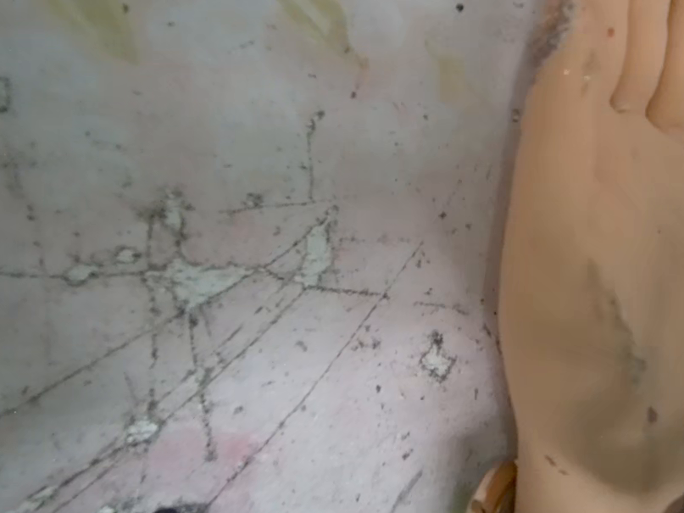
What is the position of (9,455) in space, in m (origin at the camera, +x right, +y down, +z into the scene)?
(-0.060, 0.034, 0.126)

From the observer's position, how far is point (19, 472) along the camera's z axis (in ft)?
0.417

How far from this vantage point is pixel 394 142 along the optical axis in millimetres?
141

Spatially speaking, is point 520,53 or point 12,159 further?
point 520,53

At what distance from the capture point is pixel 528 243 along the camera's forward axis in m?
0.134

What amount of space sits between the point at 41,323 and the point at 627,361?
0.127 m

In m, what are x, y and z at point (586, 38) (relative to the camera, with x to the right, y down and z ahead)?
(0.061, -0.051, 0.129)

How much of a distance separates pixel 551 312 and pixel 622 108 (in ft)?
0.181

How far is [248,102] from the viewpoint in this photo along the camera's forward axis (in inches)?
5.04

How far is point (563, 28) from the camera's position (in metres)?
0.131

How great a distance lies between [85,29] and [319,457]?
0.101 meters

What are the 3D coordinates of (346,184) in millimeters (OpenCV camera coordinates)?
(2, -16, 139)

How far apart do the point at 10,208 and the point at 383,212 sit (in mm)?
73

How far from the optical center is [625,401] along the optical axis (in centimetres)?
13.4

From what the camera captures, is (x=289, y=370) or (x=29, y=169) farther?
(x=289, y=370)

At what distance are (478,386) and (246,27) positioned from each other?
107 millimetres

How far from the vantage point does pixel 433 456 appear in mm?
162

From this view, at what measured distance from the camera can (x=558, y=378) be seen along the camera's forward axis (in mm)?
136

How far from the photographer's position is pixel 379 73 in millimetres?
136

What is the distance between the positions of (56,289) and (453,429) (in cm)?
10.2

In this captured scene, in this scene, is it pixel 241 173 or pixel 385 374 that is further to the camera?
pixel 385 374
